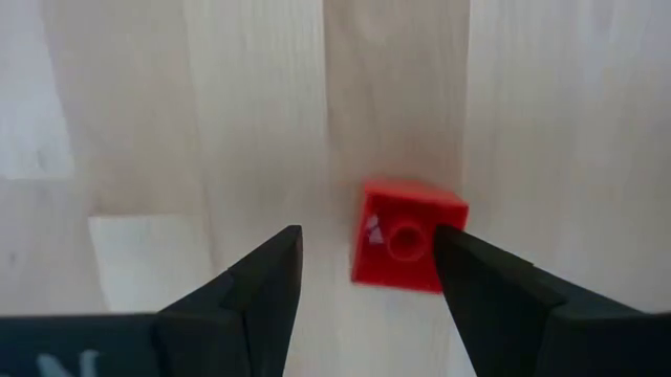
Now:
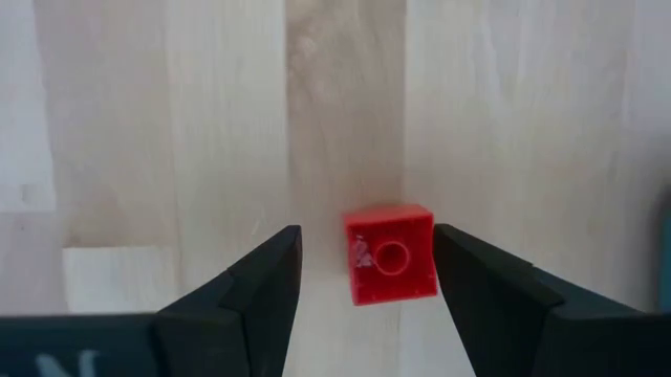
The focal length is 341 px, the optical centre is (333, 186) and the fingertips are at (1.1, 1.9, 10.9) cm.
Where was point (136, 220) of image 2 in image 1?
[160, 187]
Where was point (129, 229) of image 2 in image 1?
[153, 197]
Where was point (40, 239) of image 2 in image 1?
[64, 207]
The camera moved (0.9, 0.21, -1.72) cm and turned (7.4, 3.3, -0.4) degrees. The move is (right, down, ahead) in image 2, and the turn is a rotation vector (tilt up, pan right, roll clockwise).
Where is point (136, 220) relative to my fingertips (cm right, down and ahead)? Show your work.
Same point in image 1: (160, 187)
Lens distortion: small
Without the rotation = (160, 187) rotated by (-7.4, -3.3, 0.4) degrees = (133, 231)
Shift in y = 231 - 220 = 11 px
Pixels from centre = 231 - 186 = 45 px
Depth = (focal length * move down - pixels from centre * move ahead) / shift = (341 * 0.21 - 45 * (-1.72)) / 11 = (71.61 - (-77.4)) / 11 = 149.01 / 11 = 13.5 cm
Right of the camera = (x - centre x) * depth / focal length = (136 - 333) * 13.5 / 341 = -7.8 cm
Down from the camera = (y - centre y) * depth / focal length = (220 - 186) * 13.5 / 341 = 1.3 cm
Offset = (right, down, depth) - fingertips = (-7.8, 1.3, 13.5) - (1.1, 1.9, 10.9) = (-8.9, -0.6, 2.6) cm
Between the fingers? no
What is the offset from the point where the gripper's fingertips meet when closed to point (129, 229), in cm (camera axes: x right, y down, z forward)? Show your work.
Same point in image 1: (153, 197)
Lens distortion: small
Without the rotation = (153, 197) rotated by (-7.4, -3.3, 0.4) degrees = (124, 241)
Shift in y = 241 - 229 = 12 px
Pixels from centre = 241 - 186 = 55 px
Depth = (focal length * move down - pixels from centre * move ahead) / shift = (341 * 0.21 - 55 * (-1.72)) / 12 = (71.61 - (-94.6)) / 12 = 166.21 / 12 = 13.9 cm
Right of the camera = (x - centre x) * depth / focal length = (129 - 333) * 13.9 / 341 = -8.3 cm
Down from the camera = (y - centre y) * depth / focal length = (229 - 186) * 13.9 / 341 = 1.8 cm
Offset = (right, down, depth) - fingertips = (-8.3, 1.8, 13.9) - (1.1, 1.9, 10.9) = (-9.4, -0.1, 3.0) cm
Between the fingers? no
